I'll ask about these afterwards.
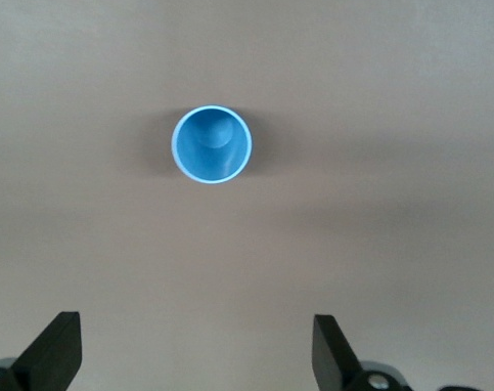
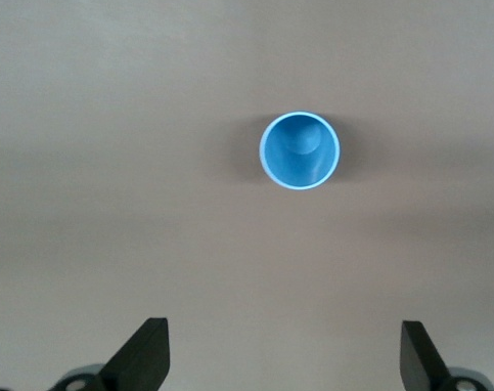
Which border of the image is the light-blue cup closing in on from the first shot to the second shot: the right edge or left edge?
right edge

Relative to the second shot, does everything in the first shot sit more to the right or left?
left

